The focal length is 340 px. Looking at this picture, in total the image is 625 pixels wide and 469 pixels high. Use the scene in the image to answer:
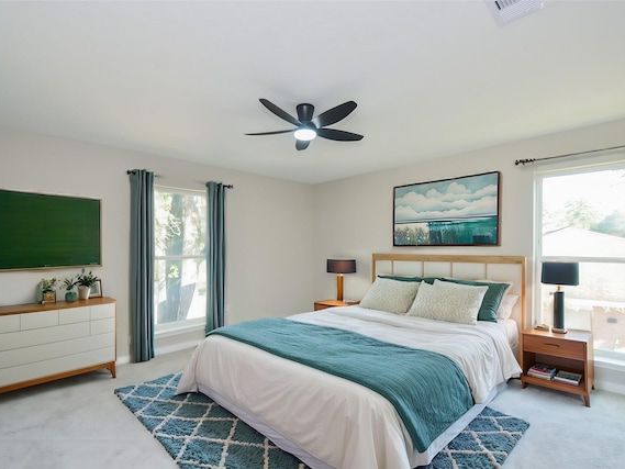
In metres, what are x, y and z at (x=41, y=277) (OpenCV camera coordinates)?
(-2.79, 0.44, 3.43)

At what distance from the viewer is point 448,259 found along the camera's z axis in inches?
165

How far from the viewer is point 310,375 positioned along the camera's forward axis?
2.14 metres

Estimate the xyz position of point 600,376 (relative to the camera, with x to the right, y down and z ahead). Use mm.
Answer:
(2735, 1347, 3215)

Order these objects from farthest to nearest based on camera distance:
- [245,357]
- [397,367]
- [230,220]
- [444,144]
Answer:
[230,220]
[444,144]
[245,357]
[397,367]

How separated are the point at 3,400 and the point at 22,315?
2.49 feet

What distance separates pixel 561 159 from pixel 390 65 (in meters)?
2.39

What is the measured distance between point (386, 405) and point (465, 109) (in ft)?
7.88

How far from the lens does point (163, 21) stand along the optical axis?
174 cm

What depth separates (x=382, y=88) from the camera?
8.07ft

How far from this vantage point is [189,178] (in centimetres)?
454

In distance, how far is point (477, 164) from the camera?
4.02m

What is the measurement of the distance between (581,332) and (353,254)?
2960 mm

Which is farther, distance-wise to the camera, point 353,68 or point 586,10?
point 353,68

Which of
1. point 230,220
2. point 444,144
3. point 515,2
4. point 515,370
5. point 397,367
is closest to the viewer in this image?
point 515,2

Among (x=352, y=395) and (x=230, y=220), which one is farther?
(x=230, y=220)

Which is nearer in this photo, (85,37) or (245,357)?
(85,37)

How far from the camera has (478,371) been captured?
8.26 feet

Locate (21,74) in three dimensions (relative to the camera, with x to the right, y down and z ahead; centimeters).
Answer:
(-197, -109, 226)

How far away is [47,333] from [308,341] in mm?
2458

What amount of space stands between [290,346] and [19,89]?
9.18 feet

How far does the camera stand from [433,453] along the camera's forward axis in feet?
6.74

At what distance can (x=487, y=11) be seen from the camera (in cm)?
167
